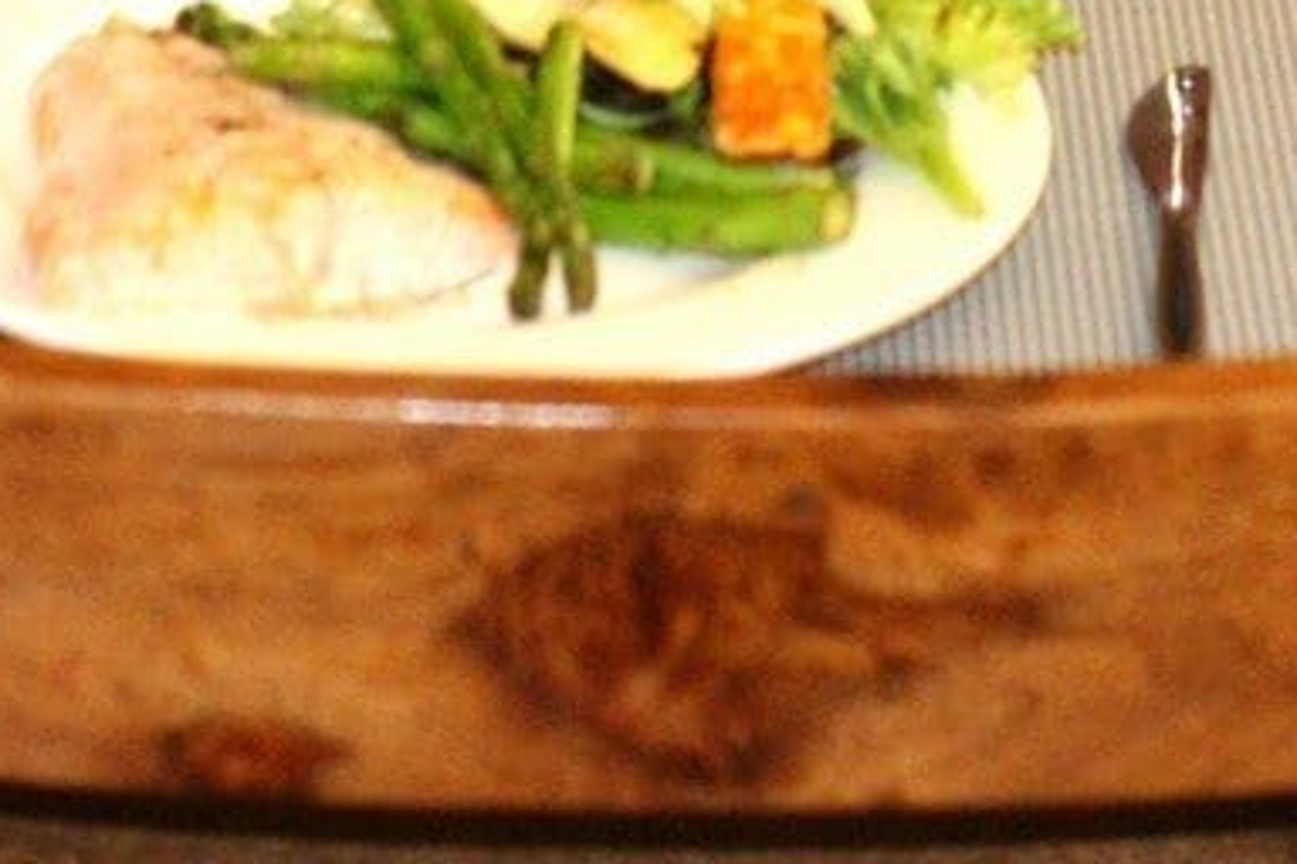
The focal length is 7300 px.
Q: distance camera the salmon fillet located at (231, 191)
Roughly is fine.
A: It's 1.4m away.
